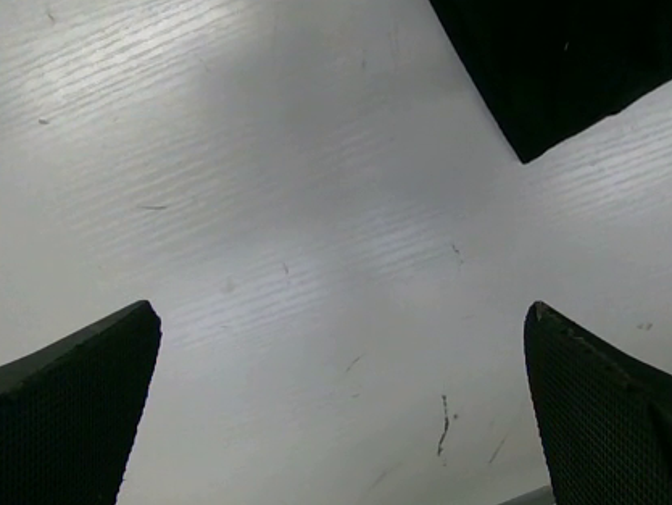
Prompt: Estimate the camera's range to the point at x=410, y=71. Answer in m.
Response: Approximately 0.280 meters.

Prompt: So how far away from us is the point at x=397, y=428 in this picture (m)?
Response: Its depth is about 0.350 meters.

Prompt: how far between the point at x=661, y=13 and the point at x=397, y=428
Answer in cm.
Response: Looks like 24.5 centimeters.

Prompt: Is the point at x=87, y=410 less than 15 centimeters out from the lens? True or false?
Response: true

